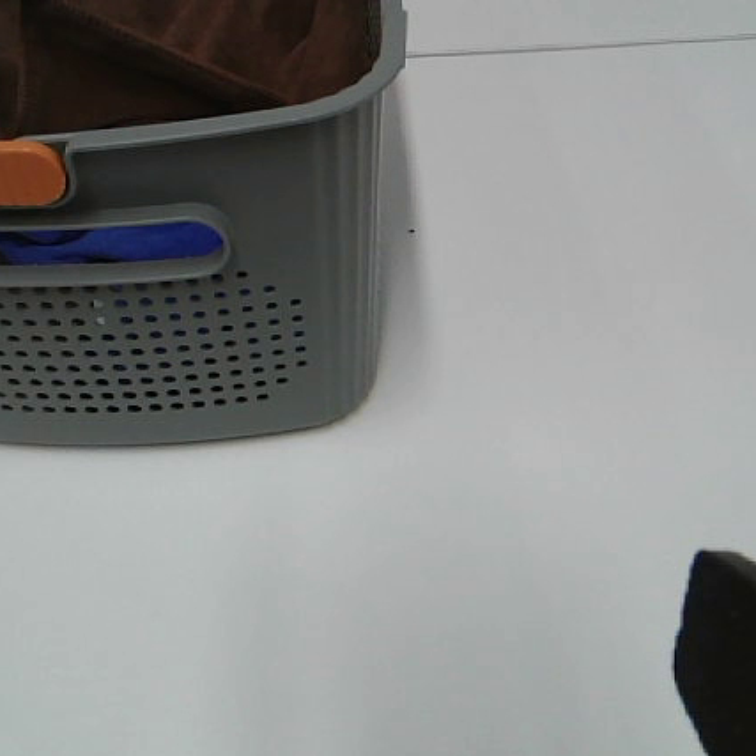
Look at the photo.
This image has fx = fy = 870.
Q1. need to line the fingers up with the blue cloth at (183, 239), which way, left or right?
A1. left

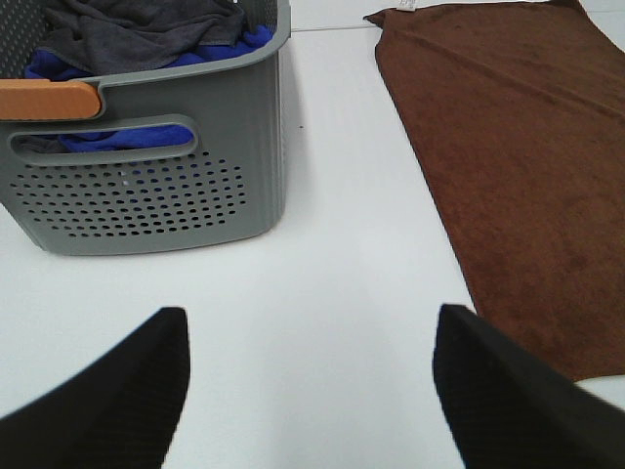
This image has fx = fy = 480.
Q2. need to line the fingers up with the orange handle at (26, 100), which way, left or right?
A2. left

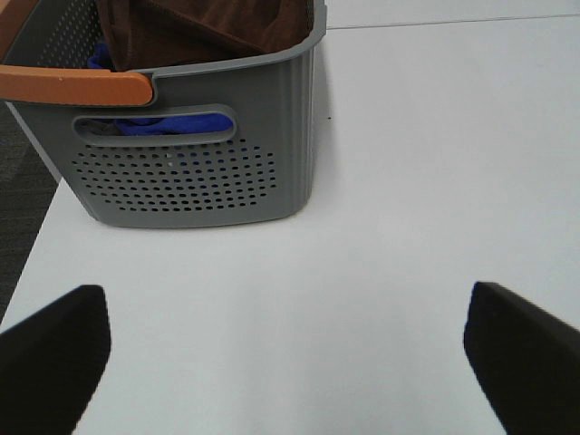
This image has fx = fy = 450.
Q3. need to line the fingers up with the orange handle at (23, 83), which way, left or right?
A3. left

